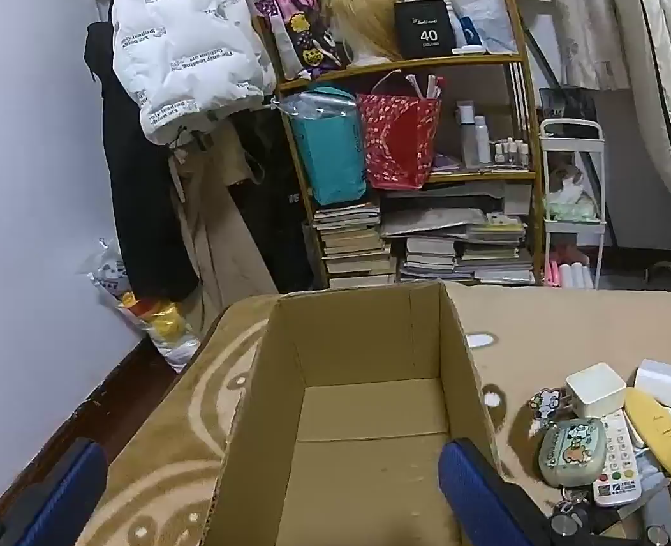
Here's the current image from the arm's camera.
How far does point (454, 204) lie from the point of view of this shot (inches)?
45 inches
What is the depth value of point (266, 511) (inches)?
9 inches
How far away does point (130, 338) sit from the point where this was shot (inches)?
46 inches
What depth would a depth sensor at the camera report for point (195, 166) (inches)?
38 inches
